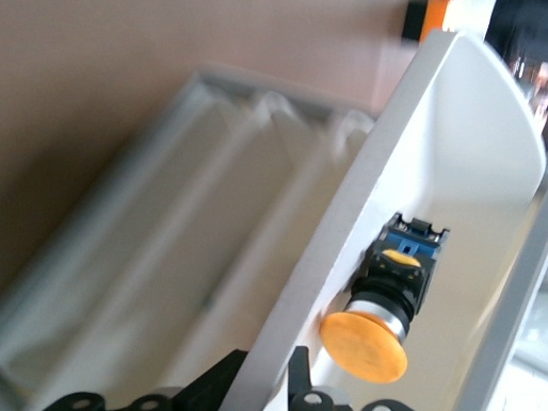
point (19, 327) depth: 11.6 in
point (121, 55) or point (51, 25) farther away: Point (121, 55)
farther one between the button and point (452, 102): Point (452, 102)
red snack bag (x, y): Red snack bag not found
